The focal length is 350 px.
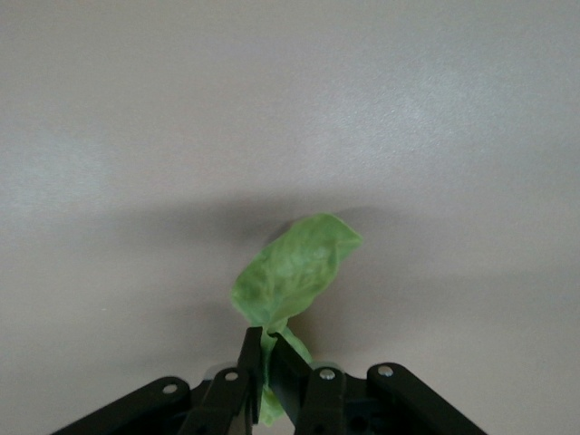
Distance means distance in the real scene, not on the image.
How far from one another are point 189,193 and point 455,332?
0.631ft

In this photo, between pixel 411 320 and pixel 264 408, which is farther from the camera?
pixel 411 320

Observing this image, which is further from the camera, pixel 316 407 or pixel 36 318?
pixel 36 318

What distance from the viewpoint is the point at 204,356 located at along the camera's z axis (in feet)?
0.794

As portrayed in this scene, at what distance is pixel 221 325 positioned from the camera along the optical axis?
0.237 meters

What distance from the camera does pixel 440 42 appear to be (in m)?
0.200

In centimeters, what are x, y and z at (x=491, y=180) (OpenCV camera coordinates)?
(11.9, -2.3, 20.8)

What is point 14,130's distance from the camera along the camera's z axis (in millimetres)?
231

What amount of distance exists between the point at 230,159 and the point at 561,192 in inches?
7.86

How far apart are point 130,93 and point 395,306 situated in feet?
0.708

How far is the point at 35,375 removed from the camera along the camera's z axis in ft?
0.843

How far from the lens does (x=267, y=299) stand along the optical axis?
0.160 metres

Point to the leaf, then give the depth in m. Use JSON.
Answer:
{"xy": [295, 266], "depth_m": 0.165}

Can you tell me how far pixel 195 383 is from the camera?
245 millimetres

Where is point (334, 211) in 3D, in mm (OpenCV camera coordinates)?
(27, -5, 219)

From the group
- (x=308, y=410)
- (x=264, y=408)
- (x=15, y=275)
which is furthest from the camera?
(x=15, y=275)

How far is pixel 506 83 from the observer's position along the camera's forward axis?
0.200m

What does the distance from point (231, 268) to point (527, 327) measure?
0.629ft
